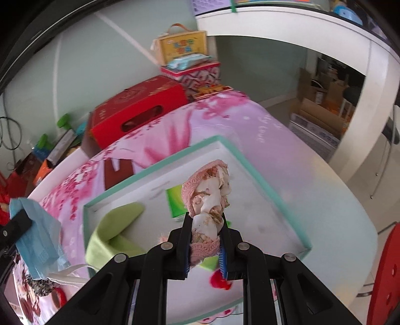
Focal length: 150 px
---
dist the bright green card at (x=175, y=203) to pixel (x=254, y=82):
1.061 meters.
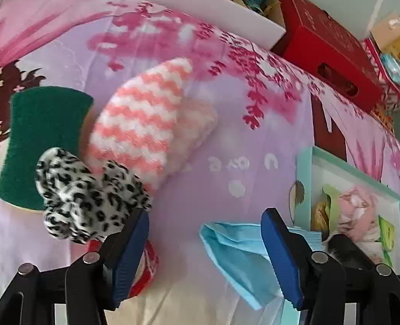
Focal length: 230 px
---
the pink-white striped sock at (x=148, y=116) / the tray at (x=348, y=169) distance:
0.278 meters.
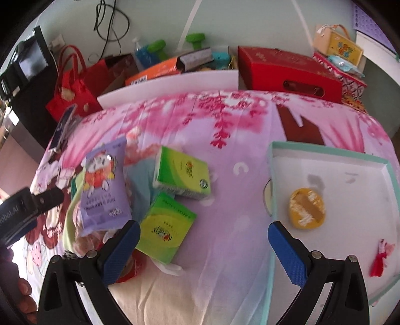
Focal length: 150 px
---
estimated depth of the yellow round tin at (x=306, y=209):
0.140 meters.
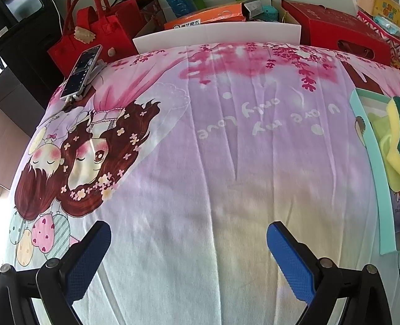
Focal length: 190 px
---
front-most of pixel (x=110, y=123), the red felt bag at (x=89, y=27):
Pixel (x=110, y=123).
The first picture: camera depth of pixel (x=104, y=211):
0.246 meters.
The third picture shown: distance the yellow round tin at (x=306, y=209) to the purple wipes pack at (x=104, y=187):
0.209 meters.
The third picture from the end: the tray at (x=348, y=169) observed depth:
0.283 meters.
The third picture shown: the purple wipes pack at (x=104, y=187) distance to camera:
0.121 meters.
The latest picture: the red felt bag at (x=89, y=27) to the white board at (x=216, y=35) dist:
0.347 meters.
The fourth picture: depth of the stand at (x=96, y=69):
0.403 meters.
